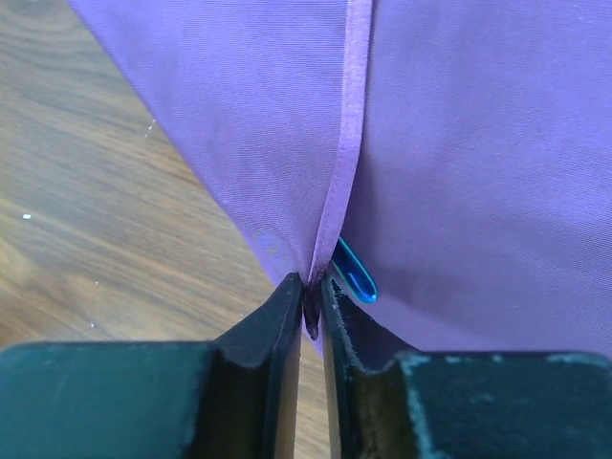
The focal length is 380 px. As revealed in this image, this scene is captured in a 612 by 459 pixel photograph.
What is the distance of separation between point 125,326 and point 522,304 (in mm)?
244

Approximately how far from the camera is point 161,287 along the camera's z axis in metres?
0.23

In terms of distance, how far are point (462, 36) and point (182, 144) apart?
123 millimetres

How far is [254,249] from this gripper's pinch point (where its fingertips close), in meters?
0.04

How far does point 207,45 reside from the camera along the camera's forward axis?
0.480 feet

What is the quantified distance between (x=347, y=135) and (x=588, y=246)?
0.09 m

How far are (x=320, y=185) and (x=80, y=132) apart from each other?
0.14 meters

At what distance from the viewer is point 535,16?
0.342 ft

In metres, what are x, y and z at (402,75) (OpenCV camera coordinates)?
(0.029, -0.053, 0.123)

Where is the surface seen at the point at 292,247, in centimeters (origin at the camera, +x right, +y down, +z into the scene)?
(-1.0, 0.5, 16.8)

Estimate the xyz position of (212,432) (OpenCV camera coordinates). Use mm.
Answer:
(-11, 22, 41)

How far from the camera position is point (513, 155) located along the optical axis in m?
0.12

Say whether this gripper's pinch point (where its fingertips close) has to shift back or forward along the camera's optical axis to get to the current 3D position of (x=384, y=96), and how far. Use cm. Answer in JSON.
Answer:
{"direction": "back", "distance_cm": 2.2}

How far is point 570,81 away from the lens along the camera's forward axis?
10.7 cm

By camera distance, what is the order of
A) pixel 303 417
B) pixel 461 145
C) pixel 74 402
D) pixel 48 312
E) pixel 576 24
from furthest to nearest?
1. pixel 48 312
2. pixel 303 417
3. pixel 461 145
4. pixel 576 24
5. pixel 74 402

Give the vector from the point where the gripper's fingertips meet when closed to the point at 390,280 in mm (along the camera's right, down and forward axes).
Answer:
(33, 1, 6)

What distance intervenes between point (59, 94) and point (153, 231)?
8.6cm

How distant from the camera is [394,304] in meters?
0.16

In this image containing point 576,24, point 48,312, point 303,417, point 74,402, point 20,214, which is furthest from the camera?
point 48,312

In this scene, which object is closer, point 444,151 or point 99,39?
point 444,151

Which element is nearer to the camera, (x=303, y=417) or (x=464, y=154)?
(x=464, y=154)

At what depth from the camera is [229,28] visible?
0.14 meters

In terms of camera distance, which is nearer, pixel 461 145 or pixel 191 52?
pixel 461 145

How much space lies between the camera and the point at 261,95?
145 millimetres

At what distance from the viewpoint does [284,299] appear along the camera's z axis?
11.2 centimetres

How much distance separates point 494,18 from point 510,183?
0.163 ft

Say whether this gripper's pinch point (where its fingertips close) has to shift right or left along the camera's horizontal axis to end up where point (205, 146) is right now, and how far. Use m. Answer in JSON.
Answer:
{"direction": "left", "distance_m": 0.047}
